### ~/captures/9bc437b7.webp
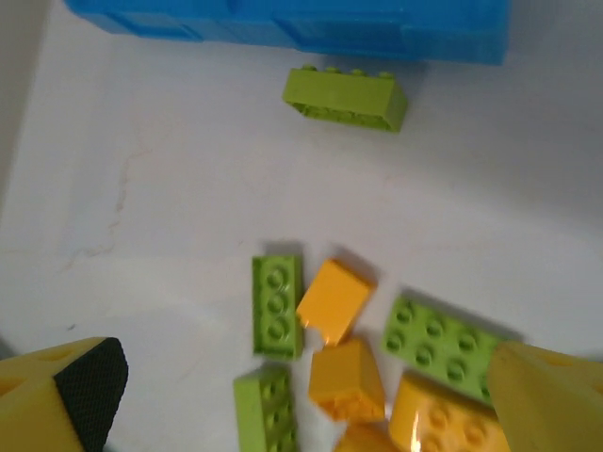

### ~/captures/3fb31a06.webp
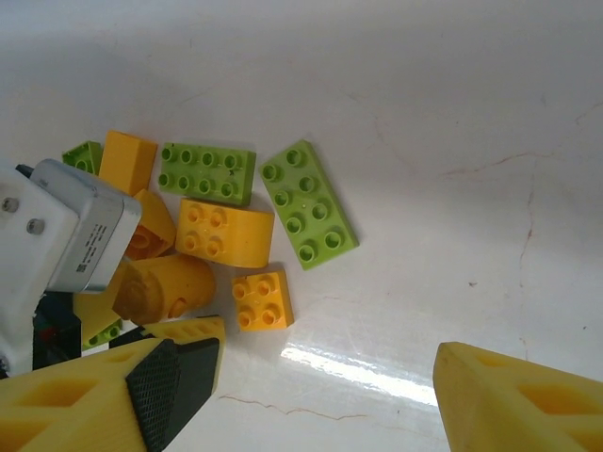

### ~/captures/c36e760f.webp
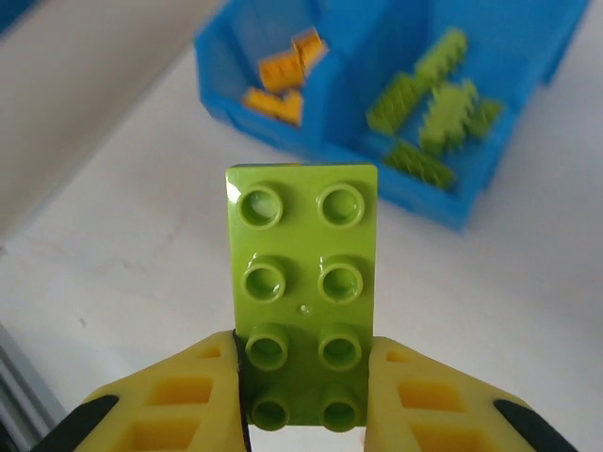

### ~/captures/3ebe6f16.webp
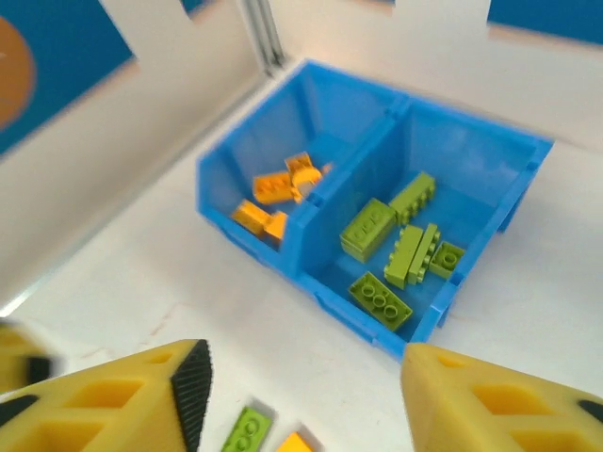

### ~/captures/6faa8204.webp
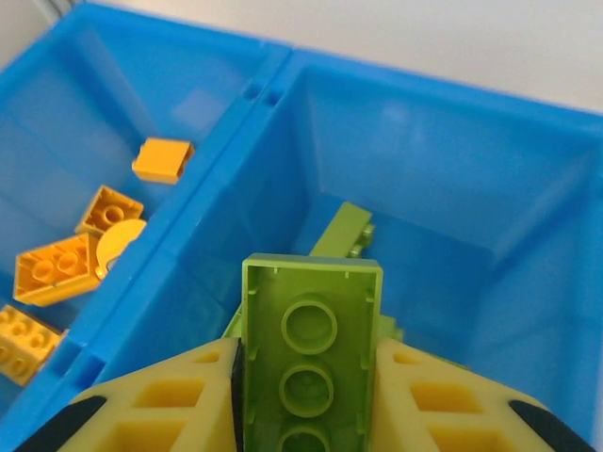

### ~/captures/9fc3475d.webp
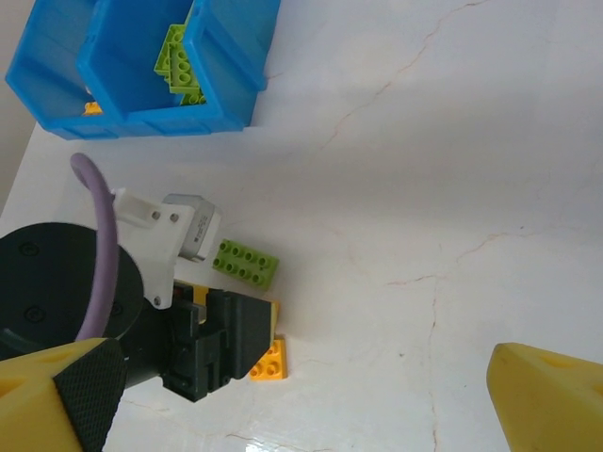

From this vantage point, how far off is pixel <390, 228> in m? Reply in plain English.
It's about 0.302 m away.
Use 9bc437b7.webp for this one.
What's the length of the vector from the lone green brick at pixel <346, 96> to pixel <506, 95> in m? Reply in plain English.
Approximately 0.082 m.
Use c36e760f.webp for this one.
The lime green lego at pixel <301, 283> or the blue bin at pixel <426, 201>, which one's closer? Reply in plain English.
The closer one is the lime green lego.
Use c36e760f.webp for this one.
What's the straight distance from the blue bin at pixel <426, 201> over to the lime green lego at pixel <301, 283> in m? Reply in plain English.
About 0.240 m.
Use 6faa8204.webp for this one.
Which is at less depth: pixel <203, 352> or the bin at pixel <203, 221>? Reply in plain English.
Looks like pixel <203, 352>.
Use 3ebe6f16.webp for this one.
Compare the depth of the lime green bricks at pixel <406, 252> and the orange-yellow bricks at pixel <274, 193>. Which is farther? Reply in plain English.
That's the orange-yellow bricks.
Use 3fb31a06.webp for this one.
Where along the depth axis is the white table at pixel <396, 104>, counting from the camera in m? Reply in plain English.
Depth: 0.184 m.
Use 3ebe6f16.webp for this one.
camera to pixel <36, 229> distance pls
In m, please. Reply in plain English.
The depth is 0.565 m.
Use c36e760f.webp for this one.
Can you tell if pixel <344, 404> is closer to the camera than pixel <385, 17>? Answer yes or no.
yes
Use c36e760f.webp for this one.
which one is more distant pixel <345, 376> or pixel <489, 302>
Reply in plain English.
Pixel <489, 302> is the farther one.
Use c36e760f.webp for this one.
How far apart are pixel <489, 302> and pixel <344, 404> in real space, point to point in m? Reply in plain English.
0.266 m
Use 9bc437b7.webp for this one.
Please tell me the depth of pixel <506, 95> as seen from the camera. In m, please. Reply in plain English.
0.189 m from the camera.
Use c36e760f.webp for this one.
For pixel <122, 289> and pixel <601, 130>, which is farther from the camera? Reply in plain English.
Pixel <122, 289> is the more distant one.
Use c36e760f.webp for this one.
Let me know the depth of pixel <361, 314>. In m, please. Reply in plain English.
Depth: 0.082 m.
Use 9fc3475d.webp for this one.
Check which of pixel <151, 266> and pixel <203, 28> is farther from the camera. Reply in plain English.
Pixel <203, 28> is deeper.
